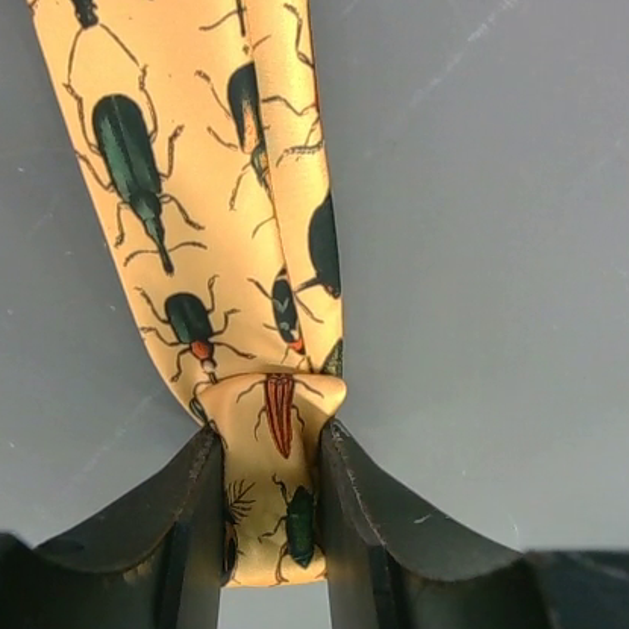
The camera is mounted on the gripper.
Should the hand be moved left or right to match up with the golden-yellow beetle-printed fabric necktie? left
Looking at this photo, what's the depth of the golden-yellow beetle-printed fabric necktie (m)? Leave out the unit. 0.102
